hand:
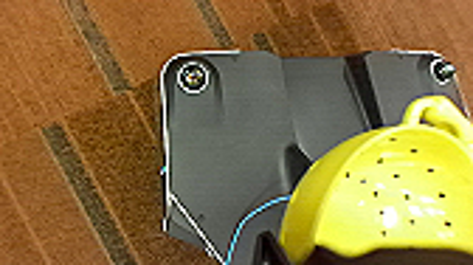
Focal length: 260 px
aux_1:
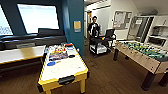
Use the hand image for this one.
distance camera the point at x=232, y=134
About 44.8 cm.
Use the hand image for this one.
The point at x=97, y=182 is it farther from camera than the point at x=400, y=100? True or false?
True.
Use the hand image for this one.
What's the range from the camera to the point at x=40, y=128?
About 64.8 cm.
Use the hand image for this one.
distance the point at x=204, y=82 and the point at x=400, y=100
About 41.3 cm.
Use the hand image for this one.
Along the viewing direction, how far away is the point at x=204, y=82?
About 45.8 cm.
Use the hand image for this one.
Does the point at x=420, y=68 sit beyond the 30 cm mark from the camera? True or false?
True.
